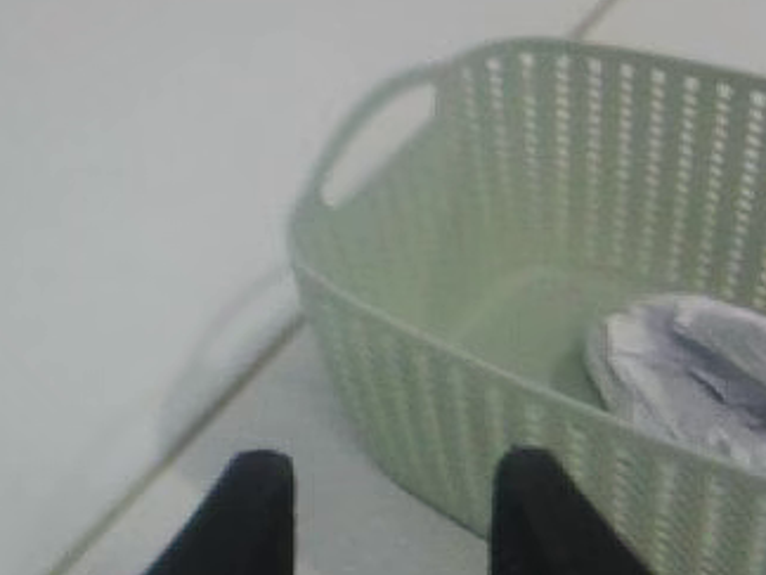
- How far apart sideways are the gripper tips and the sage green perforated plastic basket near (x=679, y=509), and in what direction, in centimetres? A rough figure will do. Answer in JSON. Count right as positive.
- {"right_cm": 7}
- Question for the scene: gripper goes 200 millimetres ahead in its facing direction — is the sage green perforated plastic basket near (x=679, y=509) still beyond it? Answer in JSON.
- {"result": false}
